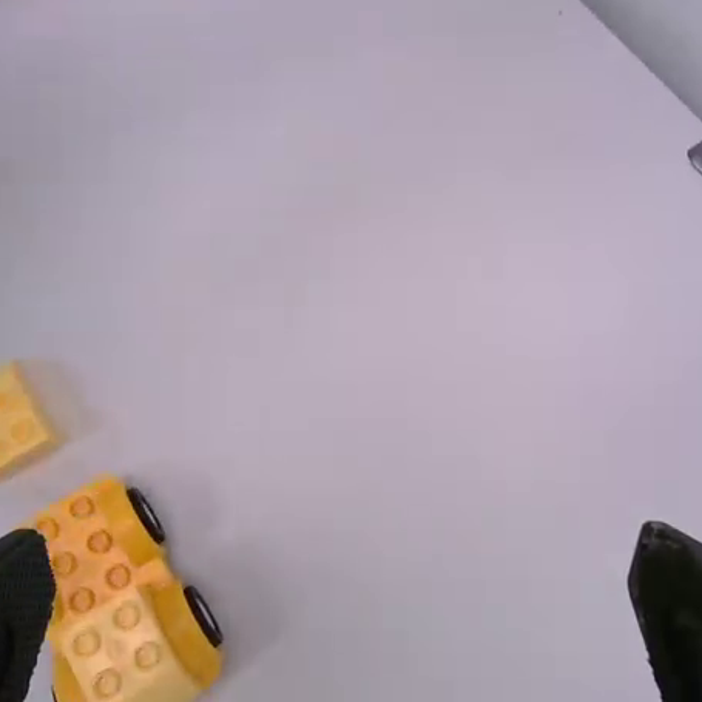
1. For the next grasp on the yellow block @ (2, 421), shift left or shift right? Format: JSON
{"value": "left"}
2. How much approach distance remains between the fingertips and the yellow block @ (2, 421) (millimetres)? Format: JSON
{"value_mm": 146}
